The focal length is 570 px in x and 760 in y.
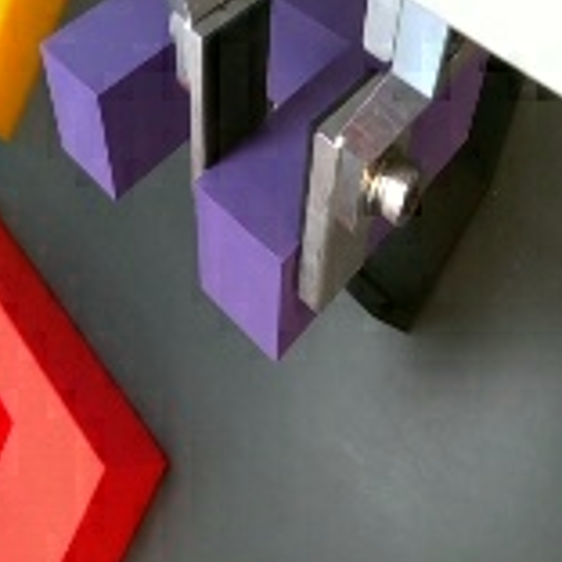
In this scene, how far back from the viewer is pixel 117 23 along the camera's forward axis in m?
0.188

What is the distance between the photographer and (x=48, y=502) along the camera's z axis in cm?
27.2

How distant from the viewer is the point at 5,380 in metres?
0.297

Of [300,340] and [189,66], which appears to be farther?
[300,340]

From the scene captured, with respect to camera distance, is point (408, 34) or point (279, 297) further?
point (279, 297)

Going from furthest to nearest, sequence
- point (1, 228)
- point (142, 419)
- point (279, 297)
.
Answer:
point (1, 228), point (142, 419), point (279, 297)

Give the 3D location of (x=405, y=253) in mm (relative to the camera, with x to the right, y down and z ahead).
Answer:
(54, -8, 254)

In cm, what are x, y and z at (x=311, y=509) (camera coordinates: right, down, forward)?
(1.5, 8.2, 26.7)

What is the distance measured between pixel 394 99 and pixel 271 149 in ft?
0.153

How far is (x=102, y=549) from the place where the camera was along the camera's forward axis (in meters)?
0.290

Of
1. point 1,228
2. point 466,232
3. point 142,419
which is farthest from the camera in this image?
point 1,228

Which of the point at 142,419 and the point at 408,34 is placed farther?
the point at 142,419

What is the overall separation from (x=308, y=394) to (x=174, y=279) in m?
0.096

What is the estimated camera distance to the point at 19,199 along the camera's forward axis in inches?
15.32

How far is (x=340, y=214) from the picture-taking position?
12.2 cm

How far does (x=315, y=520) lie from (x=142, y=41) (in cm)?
17.7

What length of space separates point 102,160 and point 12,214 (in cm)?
24.6

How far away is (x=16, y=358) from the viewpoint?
0.294 meters

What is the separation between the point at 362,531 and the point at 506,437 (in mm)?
70

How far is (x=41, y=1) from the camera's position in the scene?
37.7cm

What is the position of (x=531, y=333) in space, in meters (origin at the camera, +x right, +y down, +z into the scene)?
(0.102, 0.016, 0.236)

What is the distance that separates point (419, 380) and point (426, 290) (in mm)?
30

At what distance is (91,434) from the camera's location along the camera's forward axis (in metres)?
0.273
